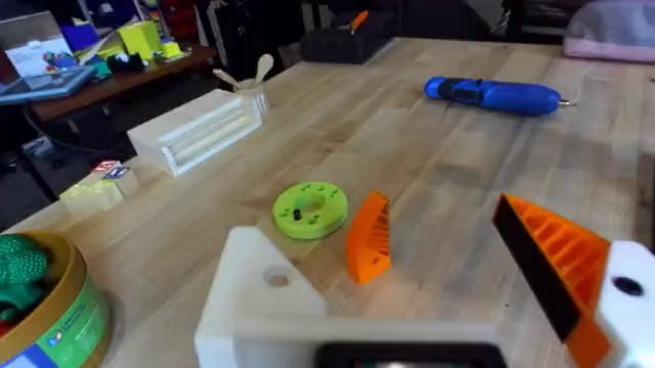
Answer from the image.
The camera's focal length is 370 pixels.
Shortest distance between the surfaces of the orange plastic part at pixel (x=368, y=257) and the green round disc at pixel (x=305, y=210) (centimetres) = 6.0
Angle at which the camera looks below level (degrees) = 36
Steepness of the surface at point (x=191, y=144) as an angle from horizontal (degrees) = 61
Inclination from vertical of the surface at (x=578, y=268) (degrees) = 79
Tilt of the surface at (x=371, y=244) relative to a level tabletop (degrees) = 89
